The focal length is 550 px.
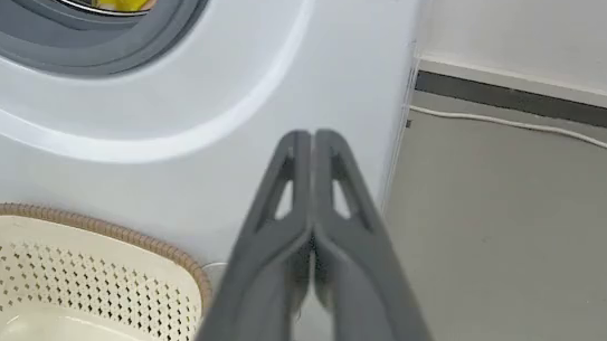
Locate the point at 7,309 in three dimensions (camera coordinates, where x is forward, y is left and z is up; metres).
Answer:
(0.633, 0.339, -0.157)

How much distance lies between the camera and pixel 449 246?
0.751 m

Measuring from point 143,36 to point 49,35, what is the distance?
0.131 meters

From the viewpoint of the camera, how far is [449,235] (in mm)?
764

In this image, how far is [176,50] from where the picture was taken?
0.411m

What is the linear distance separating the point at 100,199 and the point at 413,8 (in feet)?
1.216

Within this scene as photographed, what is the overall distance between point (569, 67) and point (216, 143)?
68.0cm

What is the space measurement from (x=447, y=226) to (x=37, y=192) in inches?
20.64

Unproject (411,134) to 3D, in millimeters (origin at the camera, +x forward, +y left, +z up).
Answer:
(900, -178, 61)

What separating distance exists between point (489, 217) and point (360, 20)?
0.541m

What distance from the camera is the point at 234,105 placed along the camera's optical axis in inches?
16.68

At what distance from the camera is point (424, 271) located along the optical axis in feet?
2.372

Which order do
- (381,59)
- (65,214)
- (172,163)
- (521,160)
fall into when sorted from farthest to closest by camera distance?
(521,160), (65,214), (172,163), (381,59)

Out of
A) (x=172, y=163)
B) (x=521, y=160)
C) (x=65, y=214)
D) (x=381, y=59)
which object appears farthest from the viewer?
(x=521, y=160)

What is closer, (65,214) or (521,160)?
(65,214)

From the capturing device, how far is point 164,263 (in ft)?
1.803

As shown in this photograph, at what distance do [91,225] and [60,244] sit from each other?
0.053 metres

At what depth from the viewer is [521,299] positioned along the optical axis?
0.700 meters

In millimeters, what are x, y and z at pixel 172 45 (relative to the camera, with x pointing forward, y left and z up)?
(409, 101, 97)

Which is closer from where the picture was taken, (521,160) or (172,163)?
(172,163)

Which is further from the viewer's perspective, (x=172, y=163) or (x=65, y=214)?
(x=65, y=214)

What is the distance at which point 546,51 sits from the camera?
0.863 m

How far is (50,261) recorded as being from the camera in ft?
1.984
